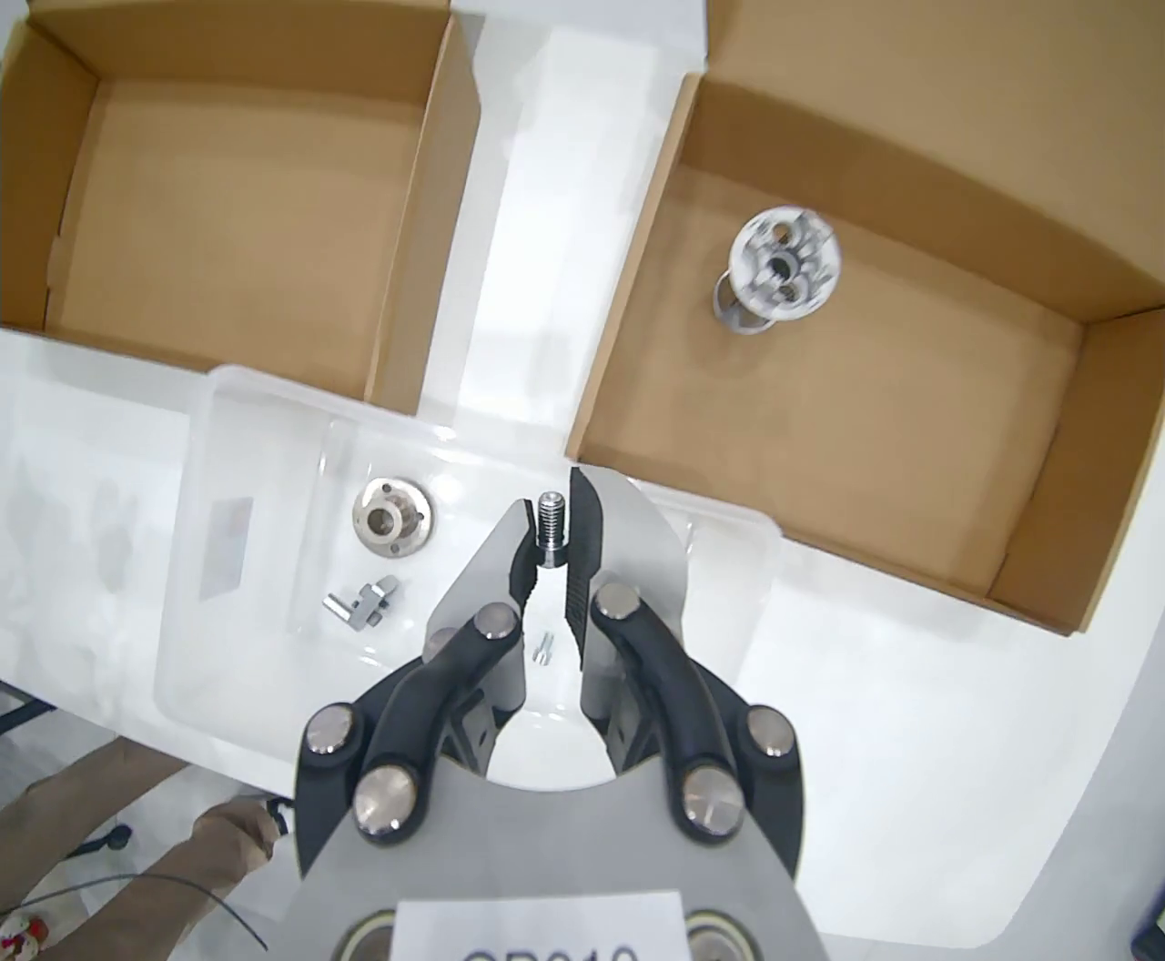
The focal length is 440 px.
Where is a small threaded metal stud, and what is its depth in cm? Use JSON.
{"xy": [551, 530], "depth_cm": 11.9}
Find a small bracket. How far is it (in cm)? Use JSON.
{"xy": [364, 603], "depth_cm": 29.2}
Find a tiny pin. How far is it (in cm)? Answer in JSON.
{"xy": [543, 642], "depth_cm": 31.7}
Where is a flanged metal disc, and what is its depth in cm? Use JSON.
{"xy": [391, 518], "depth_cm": 29.9}
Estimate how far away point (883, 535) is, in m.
0.293
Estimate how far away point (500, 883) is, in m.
0.049
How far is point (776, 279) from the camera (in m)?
0.230
